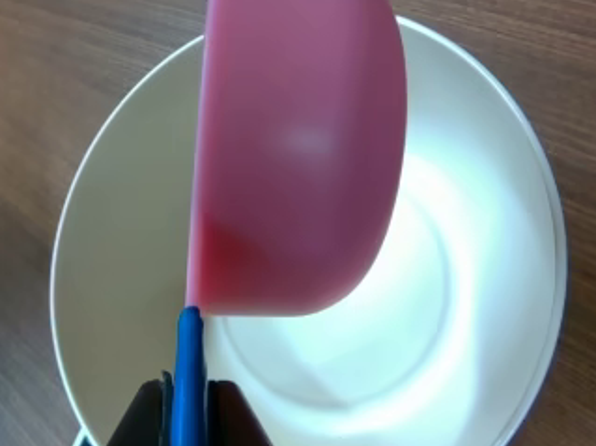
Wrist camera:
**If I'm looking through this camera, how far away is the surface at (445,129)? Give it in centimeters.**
21.1 centimeters

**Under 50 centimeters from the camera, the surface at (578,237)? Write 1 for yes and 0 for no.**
1

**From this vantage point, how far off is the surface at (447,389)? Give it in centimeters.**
23.7 centimeters

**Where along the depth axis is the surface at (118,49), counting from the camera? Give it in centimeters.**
37.7 centimeters

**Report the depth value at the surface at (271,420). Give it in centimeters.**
23.9 centimeters

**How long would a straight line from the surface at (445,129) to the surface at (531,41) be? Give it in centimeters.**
9.5 centimeters

